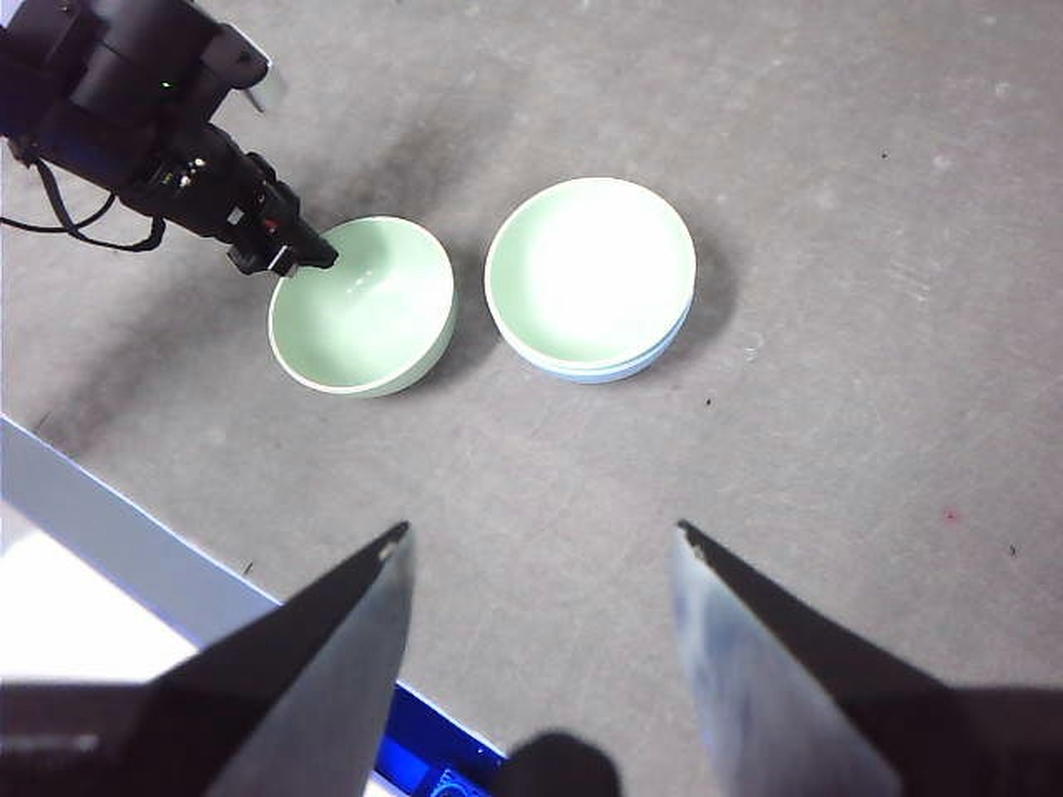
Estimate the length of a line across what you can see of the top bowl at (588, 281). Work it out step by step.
Actual size ≈ 13.7 cm
Opposite edges: (485, 274), (695, 274)
Size in the image = 695 − 485 = 210 px
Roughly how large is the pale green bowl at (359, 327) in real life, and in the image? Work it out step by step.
Actual size ≈ 13.4 cm
Opposite edges: (271, 307), (455, 307)
Size in the image = 455 − 271 = 184 px
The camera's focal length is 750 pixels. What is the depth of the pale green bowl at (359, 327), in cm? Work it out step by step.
Depth = focal length × actual size / size in the image = 750 × 13.4 / 184 = 54.6 cm
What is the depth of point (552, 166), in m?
0.599
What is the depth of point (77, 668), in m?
0.492
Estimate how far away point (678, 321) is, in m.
0.475
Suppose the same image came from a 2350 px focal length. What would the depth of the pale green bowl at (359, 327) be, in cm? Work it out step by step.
Depth = focal length × actual size / size in the image = 2350 × 13.4 / 184 = 171.1 cm
